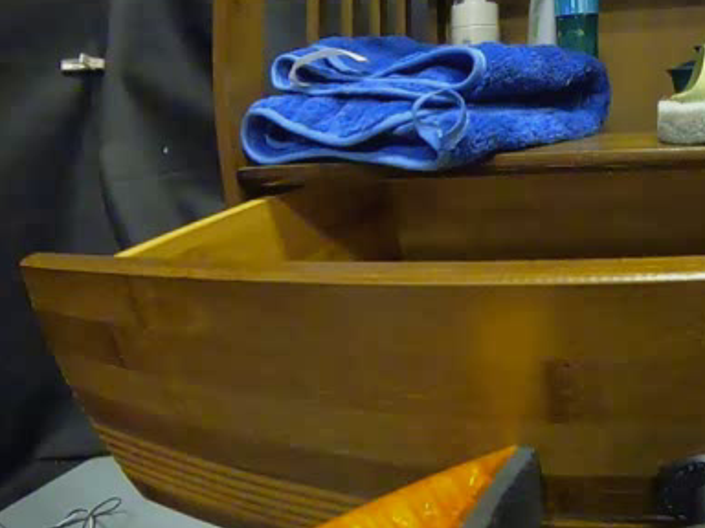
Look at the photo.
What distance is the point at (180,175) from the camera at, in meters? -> Approx. 1.292 meters.
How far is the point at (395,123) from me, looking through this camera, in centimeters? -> Approx. 28.3 centimeters.
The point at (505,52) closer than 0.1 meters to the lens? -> No.
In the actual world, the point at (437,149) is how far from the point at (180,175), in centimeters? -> Approx. 113.3 centimeters.
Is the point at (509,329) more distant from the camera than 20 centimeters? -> No.
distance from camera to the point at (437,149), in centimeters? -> Approx. 25.6 centimeters.
